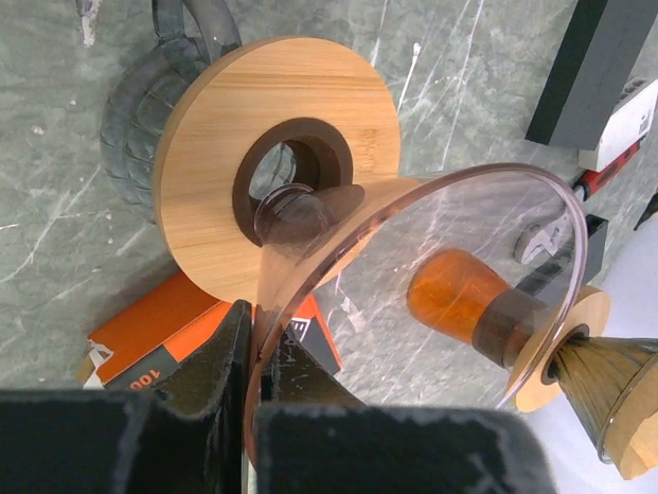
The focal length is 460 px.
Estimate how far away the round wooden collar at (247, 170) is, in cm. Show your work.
Real span ~ 11.1 cm
Edges: (166, 242), (369, 63)
Apparent span = sqrt((369 - 166)**2 + (242 - 63)**2) = 271 px
Distance = focal length * real span / apparent span = 460 * 11.1 / 271 = 18.8 cm
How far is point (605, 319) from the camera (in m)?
0.399
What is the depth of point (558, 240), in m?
0.137
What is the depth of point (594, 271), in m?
0.654
